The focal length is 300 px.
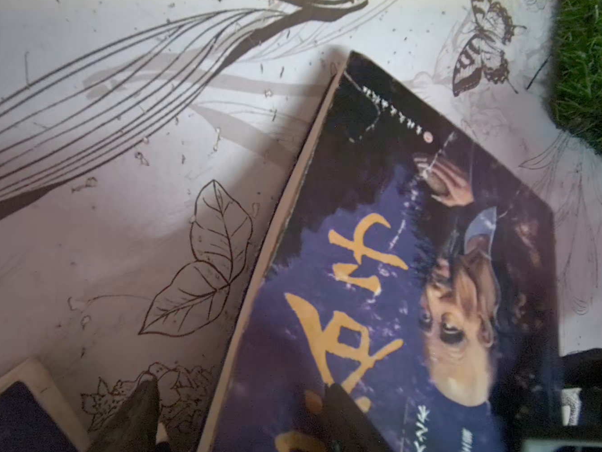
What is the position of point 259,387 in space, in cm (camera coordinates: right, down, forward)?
(-1.3, 4.5, 8.9)

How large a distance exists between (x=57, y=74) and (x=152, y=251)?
0.070m

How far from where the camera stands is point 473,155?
0.595ft

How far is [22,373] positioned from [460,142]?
214 millimetres

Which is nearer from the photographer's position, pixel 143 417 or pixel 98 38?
pixel 143 417

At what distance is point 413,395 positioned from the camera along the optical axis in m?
0.123

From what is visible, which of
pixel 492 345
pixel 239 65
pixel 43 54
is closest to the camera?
pixel 43 54

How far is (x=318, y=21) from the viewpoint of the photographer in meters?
0.158

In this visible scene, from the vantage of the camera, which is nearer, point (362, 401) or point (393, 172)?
point (362, 401)

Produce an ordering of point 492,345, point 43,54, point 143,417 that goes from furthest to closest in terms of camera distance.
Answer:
point 492,345, point 43,54, point 143,417

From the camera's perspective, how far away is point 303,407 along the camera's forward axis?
95 millimetres

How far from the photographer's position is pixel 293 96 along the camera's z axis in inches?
5.85

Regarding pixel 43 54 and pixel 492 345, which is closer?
pixel 43 54

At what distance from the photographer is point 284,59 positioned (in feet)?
0.480

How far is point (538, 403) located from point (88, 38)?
0.238m

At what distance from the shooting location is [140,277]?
11.0cm

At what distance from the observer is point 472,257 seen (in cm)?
16.1

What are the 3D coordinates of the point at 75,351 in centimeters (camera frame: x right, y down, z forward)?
(-8.3, 4.4, 9.6)

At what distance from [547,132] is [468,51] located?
0.094m

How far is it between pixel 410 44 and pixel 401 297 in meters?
0.140

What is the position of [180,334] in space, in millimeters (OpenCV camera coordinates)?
(-51, 42, 118)

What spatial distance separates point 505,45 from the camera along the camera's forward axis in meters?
0.240

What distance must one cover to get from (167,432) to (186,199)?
9.0cm
